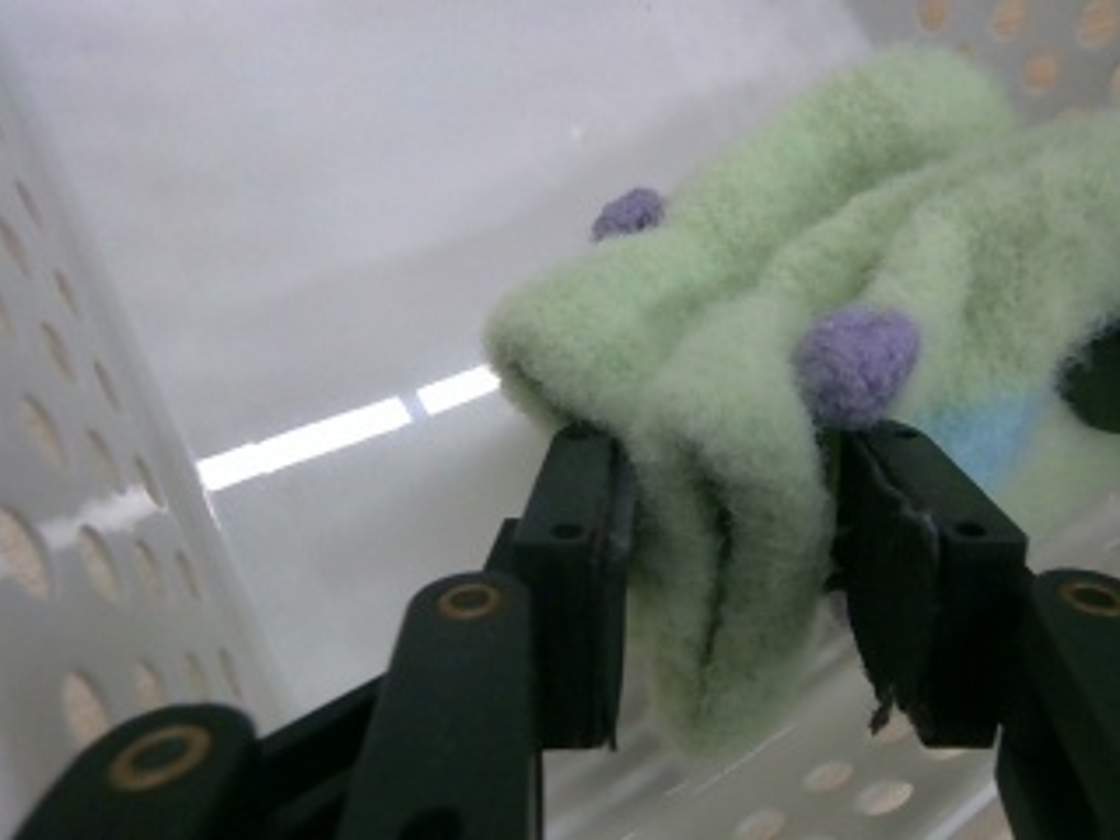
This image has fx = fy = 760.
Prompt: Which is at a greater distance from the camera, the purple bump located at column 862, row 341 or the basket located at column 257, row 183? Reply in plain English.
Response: Between the basket located at column 257, row 183 and the purple bump located at column 862, row 341, the one that lies farther from the camera is the basket.

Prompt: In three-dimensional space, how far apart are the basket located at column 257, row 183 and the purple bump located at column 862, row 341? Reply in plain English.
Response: The basket located at column 257, row 183 and the purple bump located at column 862, row 341 are 124 mm apart.

